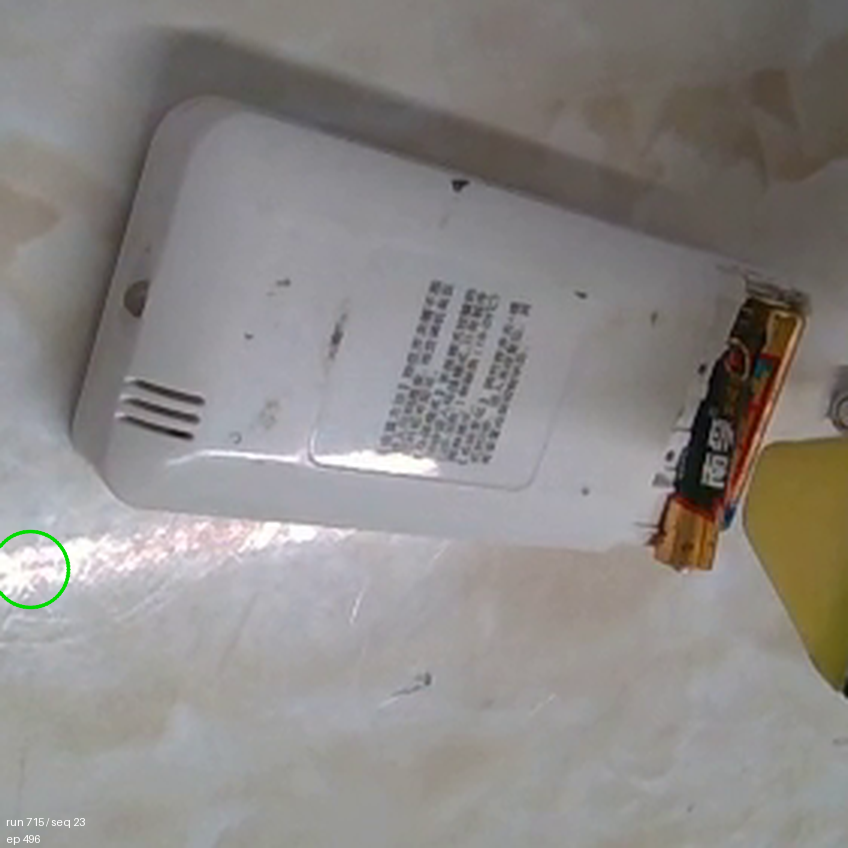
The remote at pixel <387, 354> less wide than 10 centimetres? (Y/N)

Y

